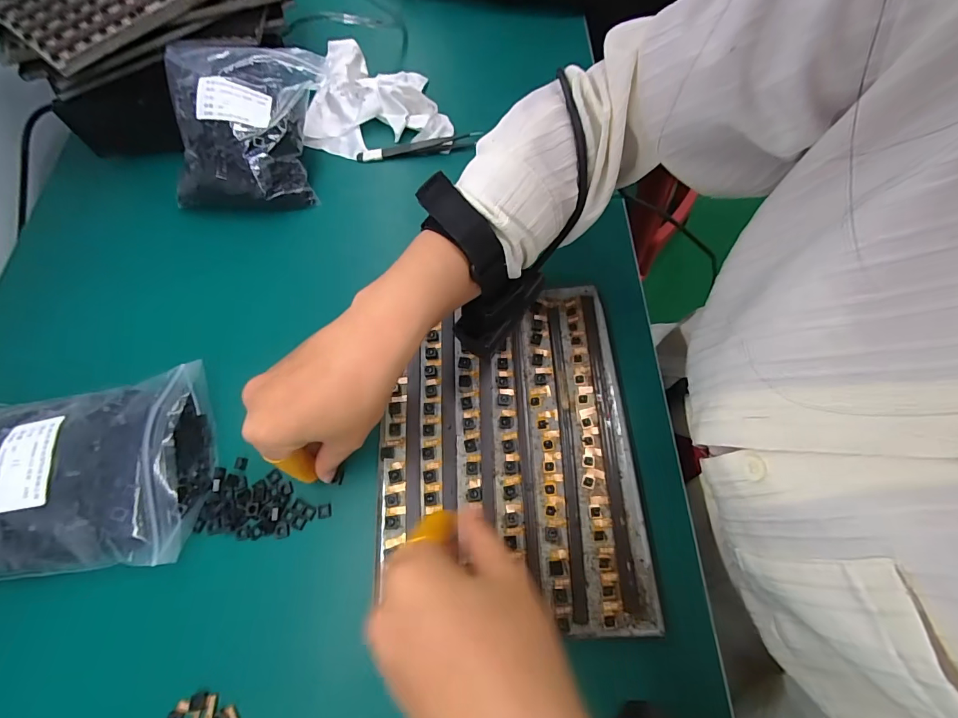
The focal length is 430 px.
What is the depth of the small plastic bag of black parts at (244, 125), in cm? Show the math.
Endpoints: (227, 40), (227, 209)
Actual span ≈ 16.2 cm
Span in pixels = 209 - 40 = 169 px
Distance from the camera = focal length × actual span / span in pixels = 430 × 16.2 / 169 = 41.2 cm
